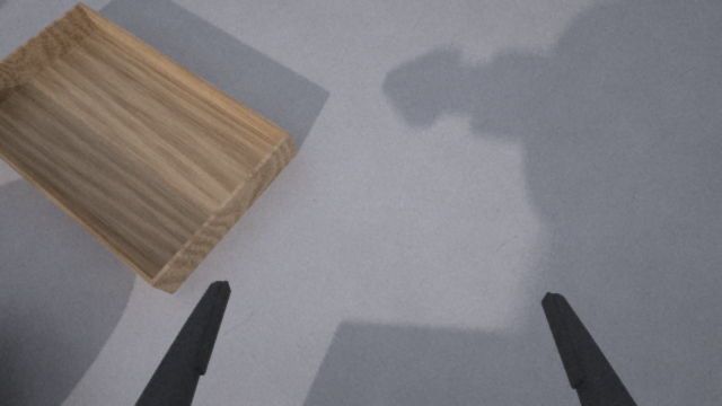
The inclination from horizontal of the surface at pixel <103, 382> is 0 degrees.
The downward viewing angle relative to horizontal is 67 degrees.
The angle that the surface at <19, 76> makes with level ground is 90 degrees.
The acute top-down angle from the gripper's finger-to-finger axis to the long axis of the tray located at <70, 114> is 34 degrees.
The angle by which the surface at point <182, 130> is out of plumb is 90 degrees.
